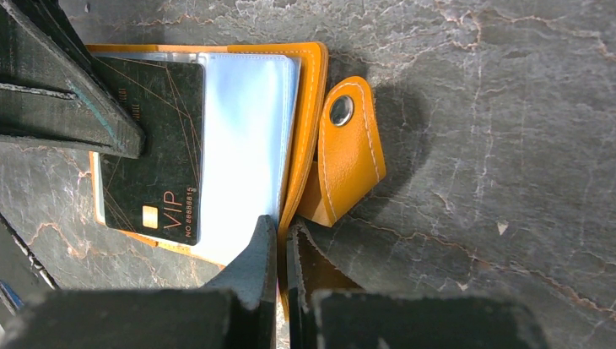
Question: How much distance separates the camera from the pale pocket located at <249, 138>?
Options: 30.4 cm | 14.1 cm | 20.7 cm
Answer: 14.1 cm

Question: Which of these is closer to the viewer: the dark card located at <154, 138> or the card holder located at <314, 87>?
Options: the dark card | the card holder
Answer: the card holder

Question: Give the 3D distance separating the pale pocket located at <249, 138> and the card holder located at <314, 87>.
Options: 0.7 cm | 3.3 cm | 1.6 cm | 0.3 cm
Answer: 3.3 cm

Question: Depth estimate for the surface at <46, 214>, please.
Options: 27.2 cm | 15.4 cm | 4.9 cm | 8.7 cm
Answer: 27.2 cm

Question: I need to know: is the surface at <171, 100> over 30 cm from the camera?
Options: No | Yes
Answer: No

